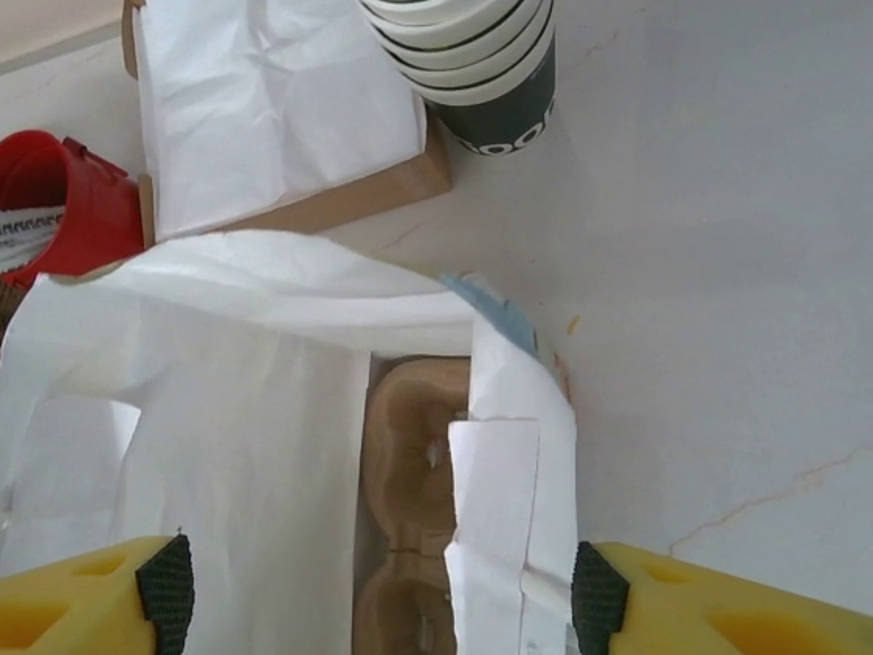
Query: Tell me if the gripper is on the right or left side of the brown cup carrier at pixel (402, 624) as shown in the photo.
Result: Left.
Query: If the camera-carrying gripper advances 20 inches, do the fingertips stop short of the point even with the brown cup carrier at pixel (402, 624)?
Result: No.
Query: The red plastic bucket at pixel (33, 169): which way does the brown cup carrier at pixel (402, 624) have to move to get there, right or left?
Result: Left.
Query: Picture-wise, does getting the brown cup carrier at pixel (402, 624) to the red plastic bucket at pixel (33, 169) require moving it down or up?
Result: Up.
